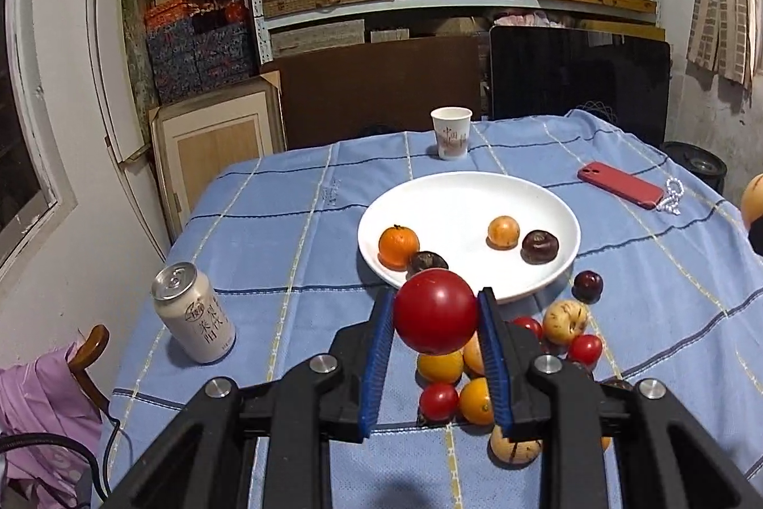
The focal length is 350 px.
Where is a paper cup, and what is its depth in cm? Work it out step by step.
Position in the image: (451, 133)
Edges: (434, 135), (469, 129)
Size in the image = sqrt((469 - 434)**2 + (135 - 129)**2) = 36 px
Real size ~ 6.2 cm
Depth = focal length * real size / size in the image = 350 * 6.2 / 36 = 60.3 cm
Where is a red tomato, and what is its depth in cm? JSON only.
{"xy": [436, 312], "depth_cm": 10.8}
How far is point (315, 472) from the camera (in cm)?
4.2
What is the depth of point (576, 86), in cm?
135.3
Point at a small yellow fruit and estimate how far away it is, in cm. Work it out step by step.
Position in the image: (502, 231)
Edges: (503, 215), (503, 250)
Size in the image = 250 - 215 = 35 px
Real size ~ 4.0 cm
Depth = focal length * real size / size in the image = 350 * 4.0 / 35 = 40.0 cm
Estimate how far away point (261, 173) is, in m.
0.622
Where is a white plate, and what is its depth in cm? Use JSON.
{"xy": [468, 194], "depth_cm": 49.1}
